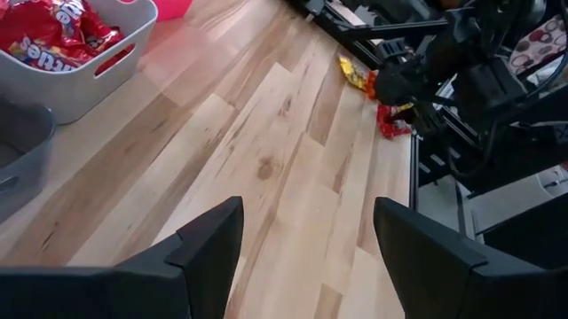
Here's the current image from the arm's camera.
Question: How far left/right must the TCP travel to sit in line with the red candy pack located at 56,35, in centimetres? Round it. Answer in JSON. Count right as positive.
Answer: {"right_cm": -21}

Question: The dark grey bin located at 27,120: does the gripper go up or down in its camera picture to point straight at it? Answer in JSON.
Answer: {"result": "up"}

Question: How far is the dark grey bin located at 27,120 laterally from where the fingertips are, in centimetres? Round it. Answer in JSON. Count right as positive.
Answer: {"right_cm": -20}

